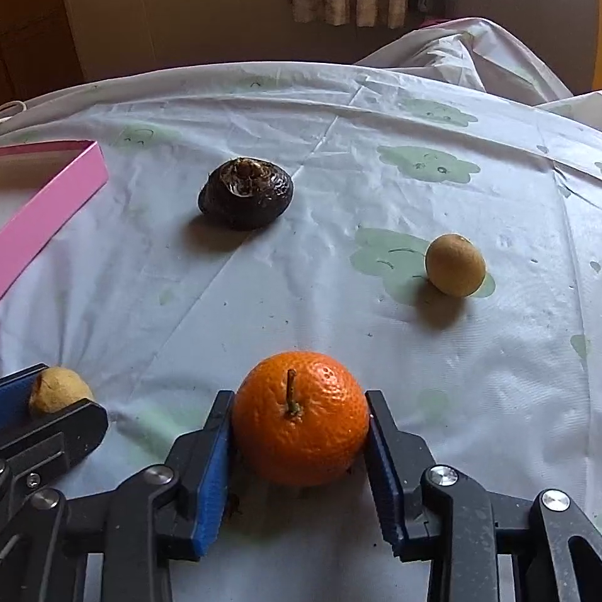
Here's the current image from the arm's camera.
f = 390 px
**Compared to the dark wrinkled fruit seen at (246, 191), is the orange seen at (299, 413) down or up on screen?**
down

**Along the camera's depth axis, is the orange seen at (299, 413) farther or closer than the dark wrinkled fruit seen at (246, 191)?**
closer

**At a 6 cm opening, is the orange seen at (299, 413) too wide for the gripper fingers?**
no

